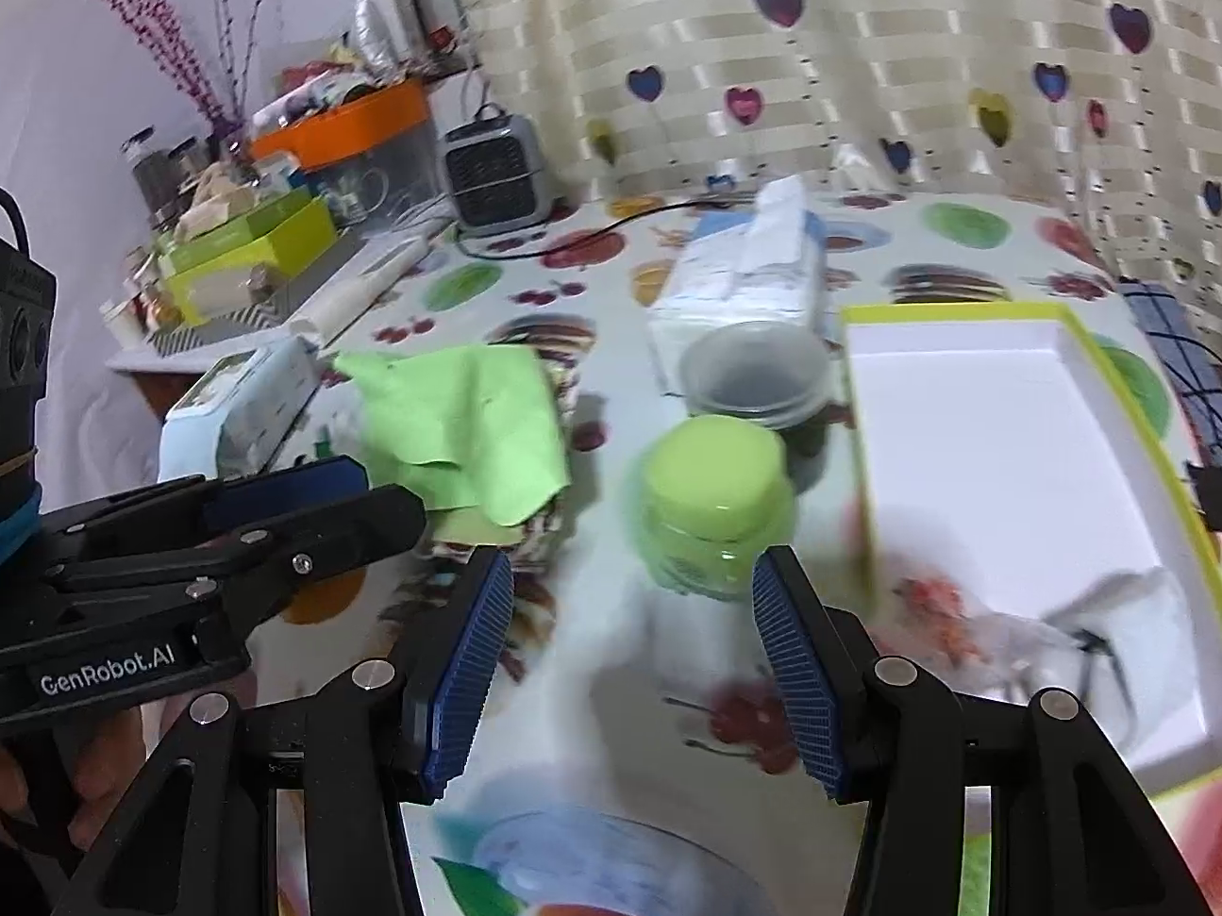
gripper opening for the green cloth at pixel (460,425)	8.9 cm
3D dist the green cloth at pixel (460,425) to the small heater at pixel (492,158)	45.1 cm
